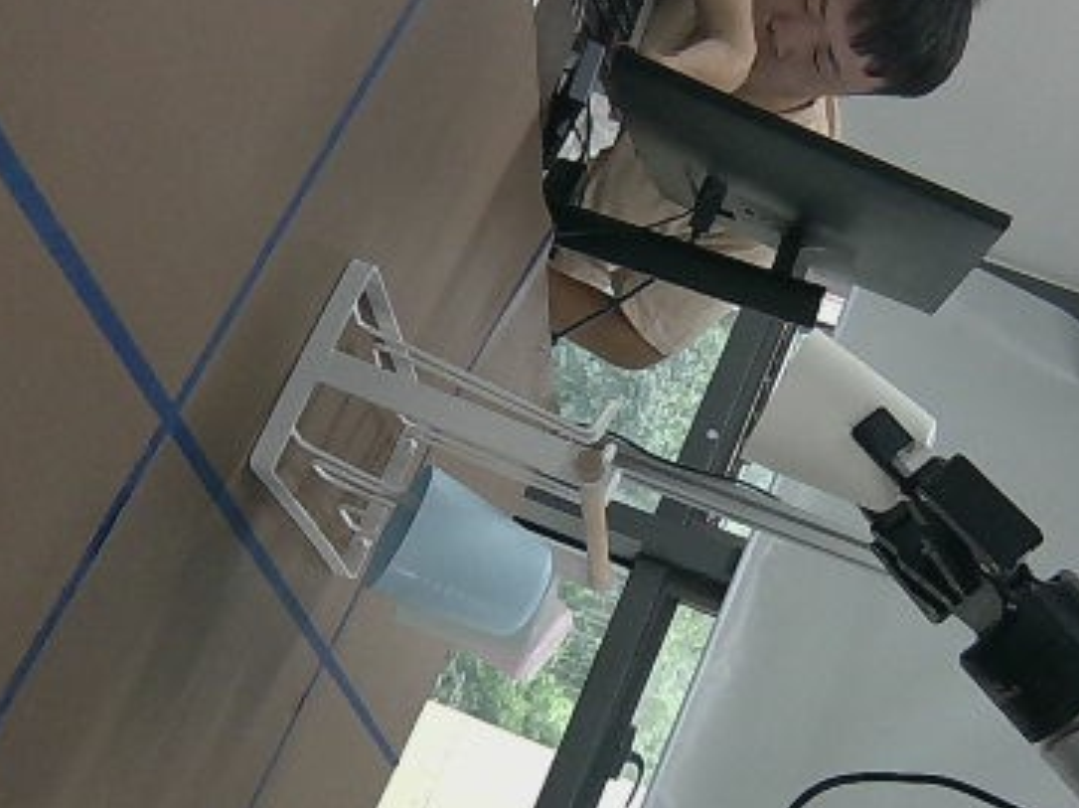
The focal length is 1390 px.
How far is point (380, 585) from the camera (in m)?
0.732
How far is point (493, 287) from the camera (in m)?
1.065
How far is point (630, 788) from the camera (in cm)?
277.2
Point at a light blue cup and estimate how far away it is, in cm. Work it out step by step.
Pixel: (460, 565)
Edges: (391, 519), (533, 614)
Apparent span = √((533 - 391)² + (614 - 519)²) = 171 px
Actual span ≈ 9.0 cm
Distance from the camera = focal length · actual span / apparent span = 1390 · 9.0 / 171 = 73.2 cm
